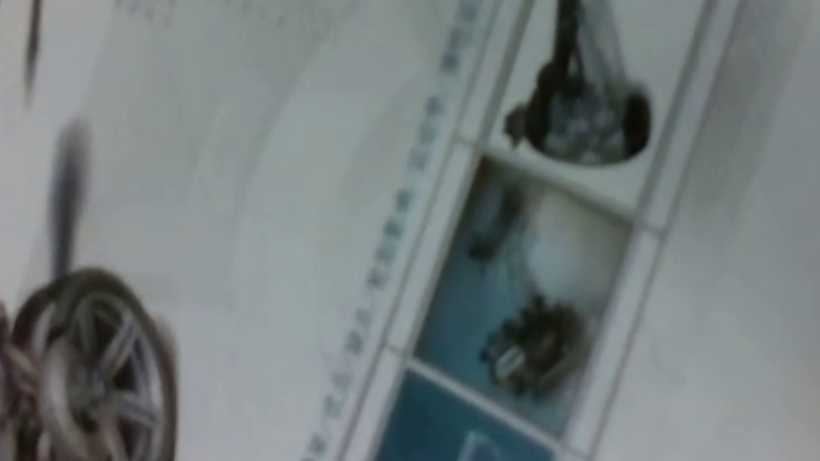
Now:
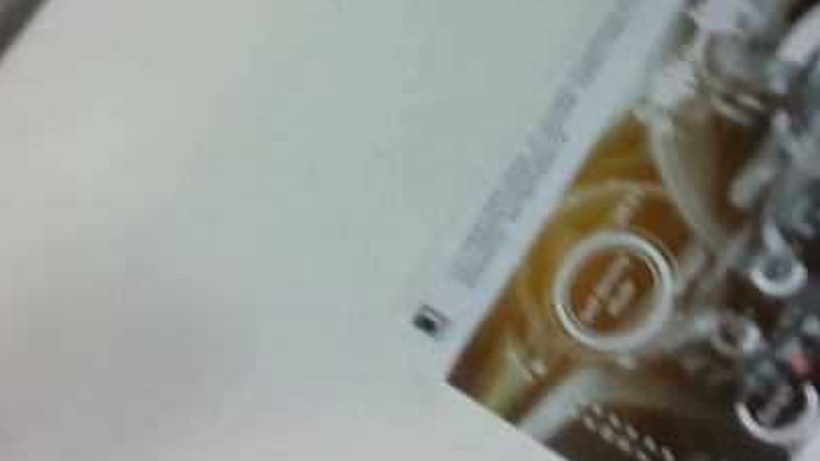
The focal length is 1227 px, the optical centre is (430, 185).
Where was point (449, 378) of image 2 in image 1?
out of view
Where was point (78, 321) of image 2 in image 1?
out of view
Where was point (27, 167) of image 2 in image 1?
out of view
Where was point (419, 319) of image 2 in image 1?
out of view
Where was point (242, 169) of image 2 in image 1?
out of view
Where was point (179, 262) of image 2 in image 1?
out of view
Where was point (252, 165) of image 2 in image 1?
out of view
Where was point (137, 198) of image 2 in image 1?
out of view
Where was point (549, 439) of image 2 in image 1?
out of view
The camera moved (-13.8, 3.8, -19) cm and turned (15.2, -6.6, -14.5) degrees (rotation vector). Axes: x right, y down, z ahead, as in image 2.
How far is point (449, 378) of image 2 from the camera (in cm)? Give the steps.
Same point in image 1: out of view, so can't triangulate
Estimated depth ≈ 40.3 cm
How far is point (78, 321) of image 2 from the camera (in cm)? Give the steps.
Same point in image 1: out of view, so can't triangulate
Estimated depth ≈ 49.2 cm
